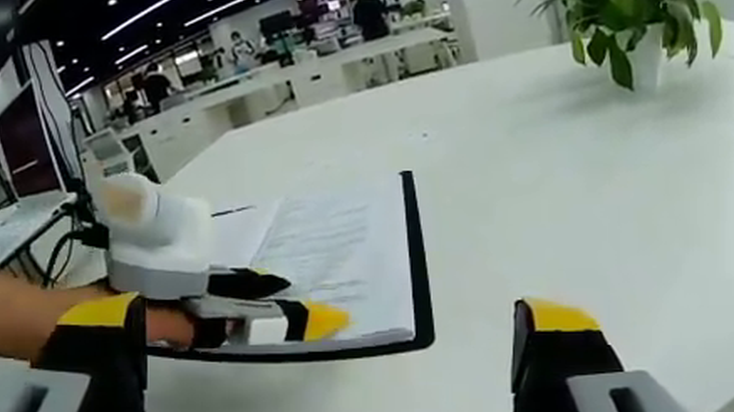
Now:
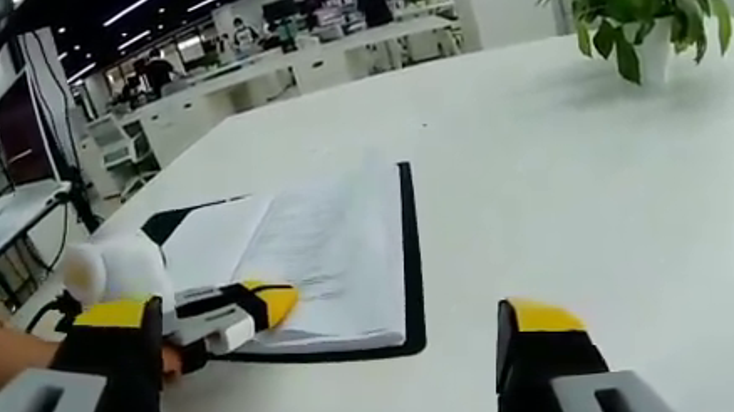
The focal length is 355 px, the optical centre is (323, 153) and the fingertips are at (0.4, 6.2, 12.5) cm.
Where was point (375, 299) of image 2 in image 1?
[384, 300]
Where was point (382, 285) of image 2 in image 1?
[390, 287]
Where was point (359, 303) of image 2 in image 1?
[369, 304]
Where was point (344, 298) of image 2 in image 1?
[354, 300]
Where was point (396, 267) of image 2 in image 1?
[402, 269]
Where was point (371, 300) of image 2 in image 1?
[380, 301]
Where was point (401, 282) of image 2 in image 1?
[408, 283]
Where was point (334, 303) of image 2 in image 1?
[345, 305]
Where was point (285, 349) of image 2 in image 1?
[298, 348]
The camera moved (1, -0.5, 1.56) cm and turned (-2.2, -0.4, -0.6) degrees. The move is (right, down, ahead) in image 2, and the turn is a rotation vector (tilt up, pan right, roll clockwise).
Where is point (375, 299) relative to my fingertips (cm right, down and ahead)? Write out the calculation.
Same point in image 1: (384, 300)
Lens distortion: small
With the camera's turn undone = (384, 300) rotated by (2.2, 0.4, 0.6) degrees = (384, 285)
Parallax in y = 285 - 299 = -14 px
Pixels from centre = 285 - 153 = 132 px
Depth = (focal length * move down - pixels from centre * move ahead) / parallax = (355 * (-0.5) - 132 * 1.56) / (-14) = (-177.5 - 205.92) / (-14) = -383.42 / (-14) = 27.4 cm
Right of the camera ~ 4.4 cm
Down from the camera ~ 12.2 cm
From the fingertips = (right, down, depth) - fingertips = (4.4, 12.2, 27.4) - (0.4, 6.2, 12.5) = (4.0, 6.0, 14.9) cm
Between the fingers? no
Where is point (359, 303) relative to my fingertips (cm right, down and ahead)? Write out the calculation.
Same point in image 1: (369, 304)
Lens distortion: small
With the camera's turn undone = (369, 304) rotated by (2.2, 0.4, 0.6) degrees = (369, 289)
Parallax in y = 289 - 303 = -14 px
Pixels from centre = 289 - 153 = 136 px
Depth = (focal length * move down - pixels from centre * move ahead) / parallax = (355 * (-0.5) - 136 * 1.56) / (-14) = (-177.5 - 212.16) / (-14) = -389.66 / (-14) = 27.8 cm
Right of the camera ~ 3.1 cm
Down from the camera ~ 12.7 cm
From the fingertips = (right, down, depth) - fingertips = (3.1, 12.7, 27.8) - (0.4, 6.2, 12.5) = (2.7, 6.5, 15.3) cm
Between the fingers? no
